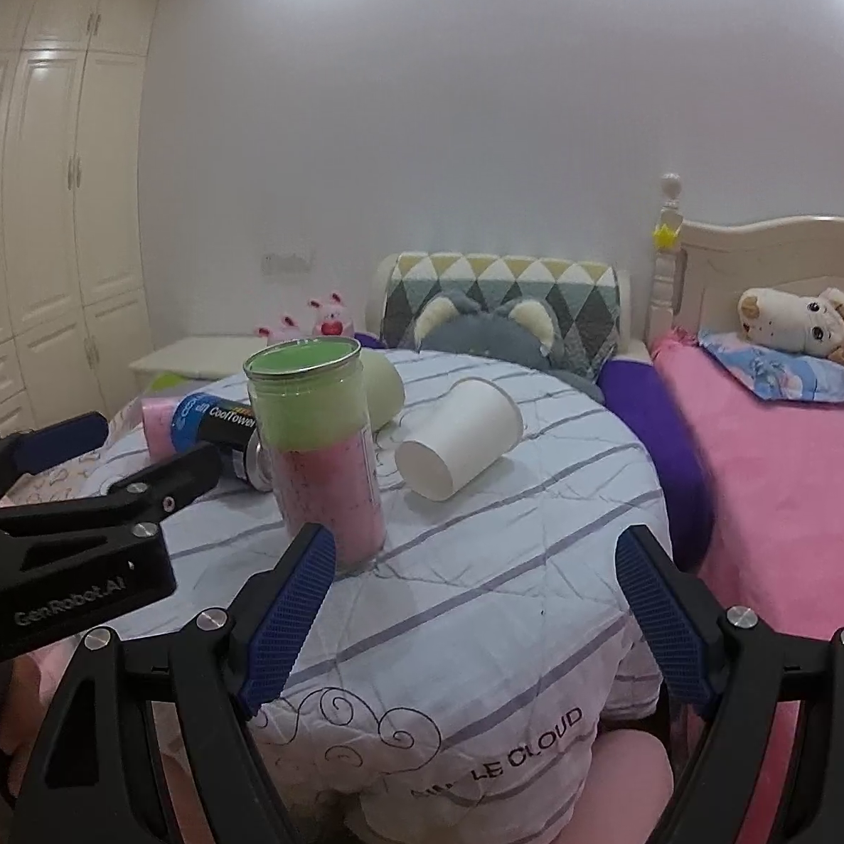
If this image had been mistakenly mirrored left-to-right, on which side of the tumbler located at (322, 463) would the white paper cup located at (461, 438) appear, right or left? left
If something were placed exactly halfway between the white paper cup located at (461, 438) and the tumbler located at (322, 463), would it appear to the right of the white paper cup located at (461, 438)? no
